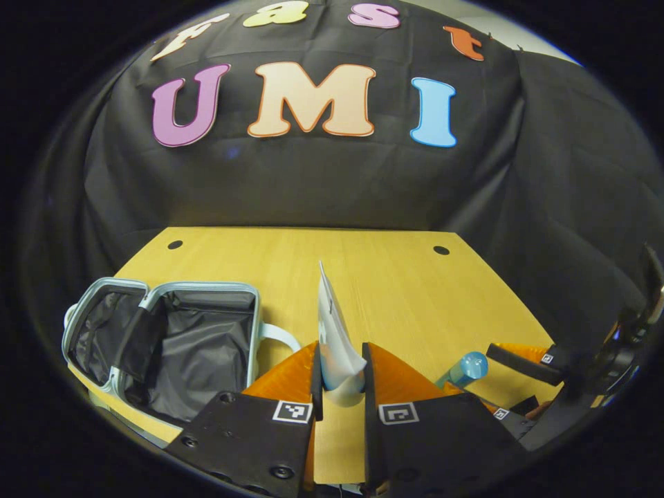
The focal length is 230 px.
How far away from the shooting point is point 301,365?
0.10 metres

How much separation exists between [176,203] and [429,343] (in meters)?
0.86

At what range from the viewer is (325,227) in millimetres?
728

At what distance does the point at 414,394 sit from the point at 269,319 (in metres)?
0.35

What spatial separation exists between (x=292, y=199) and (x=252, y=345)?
510 millimetres

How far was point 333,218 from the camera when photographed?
0.70m

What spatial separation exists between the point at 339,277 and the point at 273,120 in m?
0.50

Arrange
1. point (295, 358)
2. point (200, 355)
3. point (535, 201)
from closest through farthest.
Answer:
point (295, 358)
point (200, 355)
point (535, 201)

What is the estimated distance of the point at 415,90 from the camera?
45.5 centimetres

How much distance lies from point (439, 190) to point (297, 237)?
49.6 centimetres

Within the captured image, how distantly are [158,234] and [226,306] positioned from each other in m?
0.62

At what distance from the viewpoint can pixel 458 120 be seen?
1.663 ft

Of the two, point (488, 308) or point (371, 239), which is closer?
point (488, 308)

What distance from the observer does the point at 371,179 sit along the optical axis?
625 mm

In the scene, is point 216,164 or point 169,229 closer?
point 216,164

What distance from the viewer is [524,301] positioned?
0.64 m

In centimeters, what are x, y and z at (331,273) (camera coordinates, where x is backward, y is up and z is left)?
(-51.6, -6.5, 0.1)

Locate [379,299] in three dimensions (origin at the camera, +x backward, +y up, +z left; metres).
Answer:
(-0.439, -0.118, -0.097)

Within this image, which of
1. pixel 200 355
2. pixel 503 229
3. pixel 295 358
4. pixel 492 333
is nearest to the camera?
pixel 295 358

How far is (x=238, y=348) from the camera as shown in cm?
29.9

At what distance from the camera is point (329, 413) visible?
0.722 feet

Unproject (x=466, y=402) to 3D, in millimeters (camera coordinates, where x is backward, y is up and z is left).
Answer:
(-52, -66, -49)

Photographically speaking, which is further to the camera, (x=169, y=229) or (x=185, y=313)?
(x=169, y=229)
